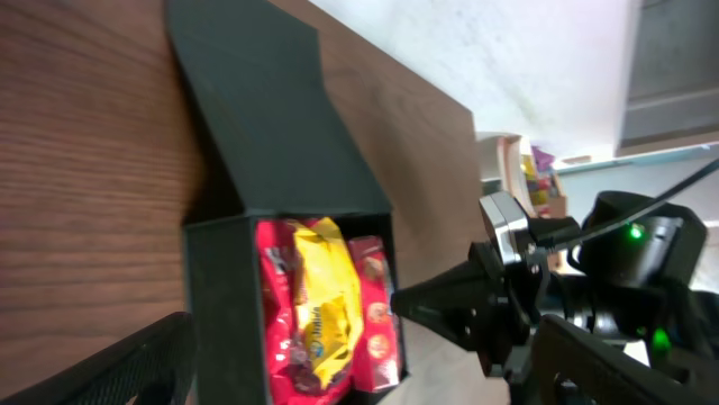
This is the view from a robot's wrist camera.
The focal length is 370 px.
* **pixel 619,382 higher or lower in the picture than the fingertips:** Lower
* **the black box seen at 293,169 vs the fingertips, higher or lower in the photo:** Higher
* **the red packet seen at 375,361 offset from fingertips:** Right: 13 mm, down: 205 mm, forward: 165 mm
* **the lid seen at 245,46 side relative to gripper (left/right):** Left
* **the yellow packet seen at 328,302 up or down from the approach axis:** Down
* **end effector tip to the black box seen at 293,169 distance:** 230 mm
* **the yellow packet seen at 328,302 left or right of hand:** Left
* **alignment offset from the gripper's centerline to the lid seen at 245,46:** Left: 116 mm, up: 53 mm
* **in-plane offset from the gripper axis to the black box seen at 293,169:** Left: 58 mm, down: 38 mm
